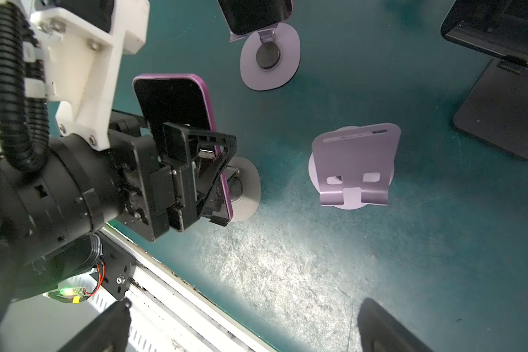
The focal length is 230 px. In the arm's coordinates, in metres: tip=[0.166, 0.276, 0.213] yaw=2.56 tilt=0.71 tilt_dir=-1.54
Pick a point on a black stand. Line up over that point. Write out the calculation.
Black stand: pixel (513, 122)
Where the gripper would land: (318, 241)
Gap right in the picture ~ 0.170 m
Gap up in the picture ~ 0.108 m
Picture right, in the arm's axes = (cos(yaw), sin(yaw)) = (cos(2.56), sin(2.56)) = (-0.836, 0.549)
Picture up, in the arm's axes = (-sin(yaw), cos(yaw)) = (-0.549, -0.836)
Move = gap right * picture right + gap up * picture up = 0.170 * (-0.836, 0.549) + 0.108 * (-0.549, -0.836) = (-0.201, 0.003) m
Target = tip + move = (0.166, 0.276) + (-0.201, 0.003) = (-0.035, 0.279) m
Length of the move = sqrt((-0.201)**2 + 0.003**2) = 0.201 m
Lined up before the move (within 0.02 m)? 0.201 >= 0.02, so no
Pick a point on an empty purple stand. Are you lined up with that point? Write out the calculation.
Empty purple stand: pixel (353, 166)
Where the gripper would land: (318, 241)
Gap right in the picture ~ 0.041 m
Gap up in the picture ~ 0.070 m
Picture right, in the arm's axes = (cos(yaw), sin(yaw)) = (cos(2.56), sin(2.56)) = (-0.836, 0.549)
Picture up, in the arm's axes = (-sin(yaw), cos(yaw)) = (-0.549, -0.836)
Move = gap right * picture right + gap up * picture up = 0.041 * (-0.836, 0.549) + 0.070 * (-0.549, -0.836) = (-0.073, -0.036) m
Target = tip + move = (0.166, 0.276) + (-0.073, -0.036) = (0.093, 0.240) m
Length of the move = sqrt((-0.073)**2 + (-0.036)**2) = 0.081 m
Lined up (within 0.02 m)? 0.081 >= 0.02, so no
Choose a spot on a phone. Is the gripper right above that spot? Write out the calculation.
Phone: pixel (176, 104)
Where the gripper would land: (318, 241)
Gap right in the picture ~ -0.084 m
Gap up in the picture ~ 0.116 m
Picture right, in the arm's axes = (cos(yaw), sin(yaw)) = (cos(2.56), sin(2.56)) = (-0.836, 0.549)
Picture up, in the arm's axes = (-sin(yaw), cos(yaw)) = (-0.549, -0.836)
Move = gap right * picture right + gap up * picture up = -0.084 * (-0.836, 0.549) + 0.116 * (-0.549, -0.836) = (0.007, -0.143) m
Target = tip + move = (0.166, 0.276) + (0.007, -0.143) = (0.173, 0.133) m
Length of the move = sqrt(0.007**2 + (-0.143)**2) = 0.143 m
Lined up (within 0.02 m)? 0.143 >= 0.02, so no
